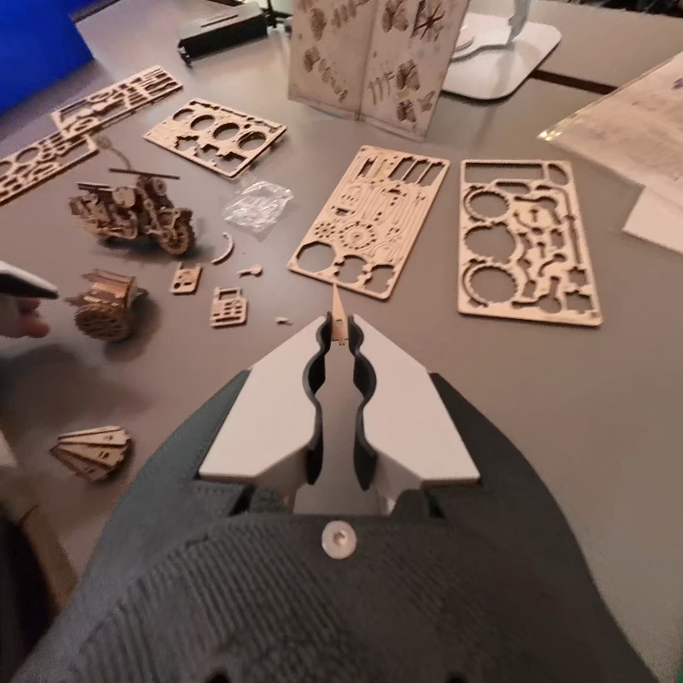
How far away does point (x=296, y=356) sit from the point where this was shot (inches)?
4 inches
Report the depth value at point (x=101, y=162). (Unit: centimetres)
34 centimetres
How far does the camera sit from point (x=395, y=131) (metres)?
0.30 metres
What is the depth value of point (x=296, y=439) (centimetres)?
7 centimetres
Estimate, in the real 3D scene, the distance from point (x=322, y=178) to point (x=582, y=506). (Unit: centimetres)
32 centimetres
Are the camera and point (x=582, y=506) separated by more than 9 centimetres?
yes
